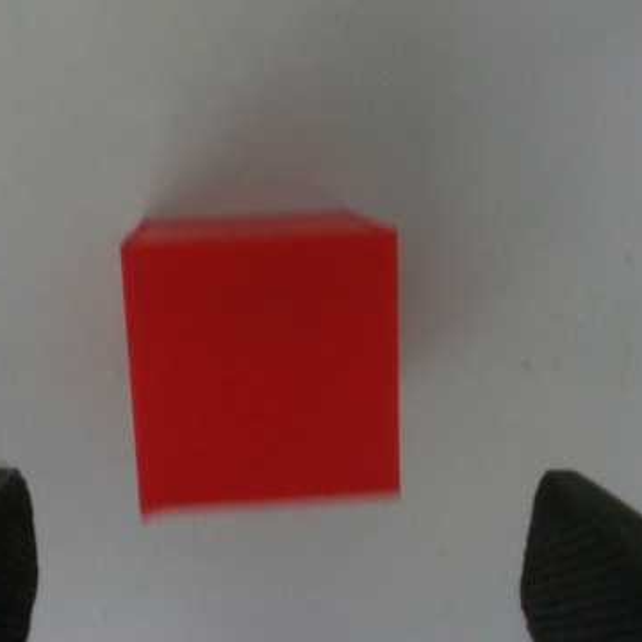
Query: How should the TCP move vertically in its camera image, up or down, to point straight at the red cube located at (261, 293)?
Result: up
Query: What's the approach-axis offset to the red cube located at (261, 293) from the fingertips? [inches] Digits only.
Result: 1.4
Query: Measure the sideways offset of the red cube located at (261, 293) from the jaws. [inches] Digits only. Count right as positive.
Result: -0.1
